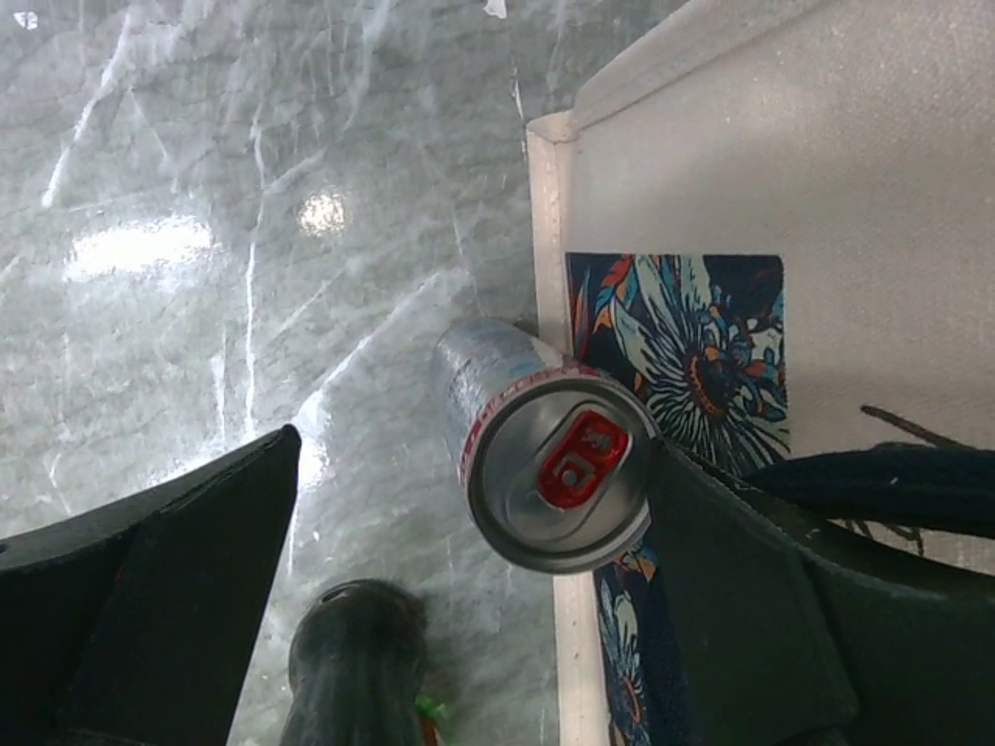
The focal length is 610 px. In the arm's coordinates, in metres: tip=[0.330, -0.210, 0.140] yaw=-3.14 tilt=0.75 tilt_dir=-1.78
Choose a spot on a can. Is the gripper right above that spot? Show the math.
Can: pixel (551, 439)
Spot straight below the gripper: (471, 449)
Offset right in the picture ~ 0.019 m
Offset up in the picture ~ 0.003 m
Picture right, in the arm's axes = (cos(yaw), sin(yaw)) = (cos(-3.14), sin(-3.14)) = (-1.000, -0.002)
Picture up, in the arm's axes = (-sin(yaw), cos(yaw)) = (0.002, -1.000)
Move = offset right * picture right + offset up * picture up = 0.019 * (-1.000, -0.002) + 0.003 * (0.002, -1.000) = (-0.019, -0.003) m
Goal = tip + move = (0.330, -0.210) + (-0.019, -0.003) = (0.311, -0.213) m
Length of the move = sqrt((-0.019)**2 + (-0.003)**2) = 0.019 m
Lined up (within 0.02 m)? 0.019 < 0.02, so yes
